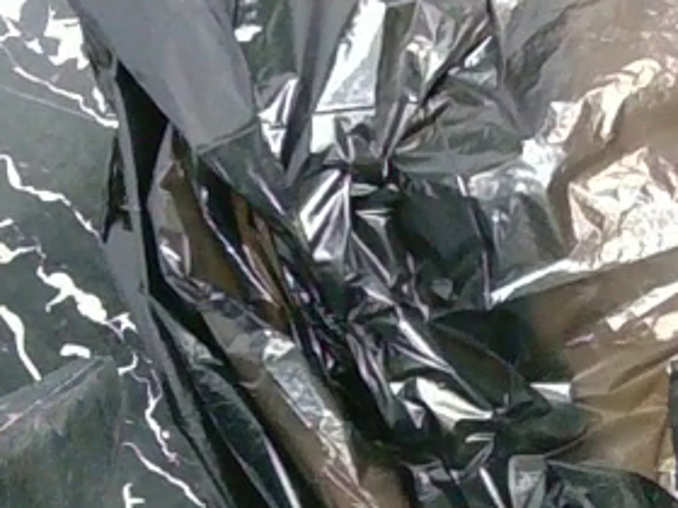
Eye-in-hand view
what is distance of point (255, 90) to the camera Estimated at 14.0cm.
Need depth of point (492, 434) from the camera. Its depth is about 14.7cm.
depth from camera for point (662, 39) The depth is 15.7cm.
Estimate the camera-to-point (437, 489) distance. It's roughly 15.2cm from the lens.
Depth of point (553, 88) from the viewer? About 15.0cm from the camera.
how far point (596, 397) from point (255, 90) Roughly 7.1cm in a straight line.
